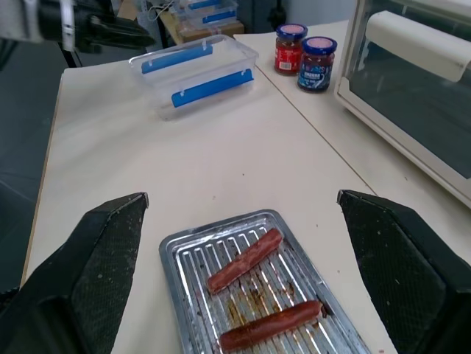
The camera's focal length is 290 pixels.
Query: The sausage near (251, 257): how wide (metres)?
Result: 0.017
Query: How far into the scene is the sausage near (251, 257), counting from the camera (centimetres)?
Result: 27.5
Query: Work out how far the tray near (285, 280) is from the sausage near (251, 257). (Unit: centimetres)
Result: 3.9
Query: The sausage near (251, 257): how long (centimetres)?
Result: 8.8
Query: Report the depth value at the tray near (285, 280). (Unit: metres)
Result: 0.275
